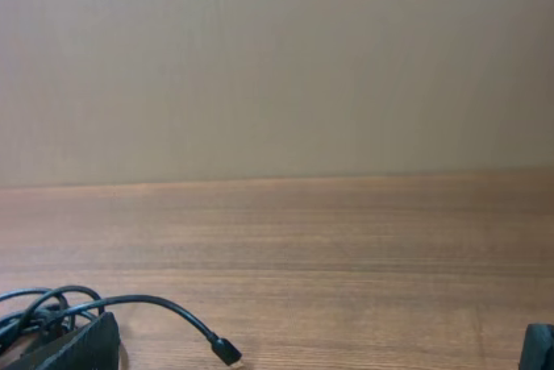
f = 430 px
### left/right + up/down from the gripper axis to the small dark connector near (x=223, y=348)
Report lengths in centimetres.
7.9cm left and 17.3cm down

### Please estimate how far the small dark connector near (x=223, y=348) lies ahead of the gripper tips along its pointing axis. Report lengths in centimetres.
16.9cm

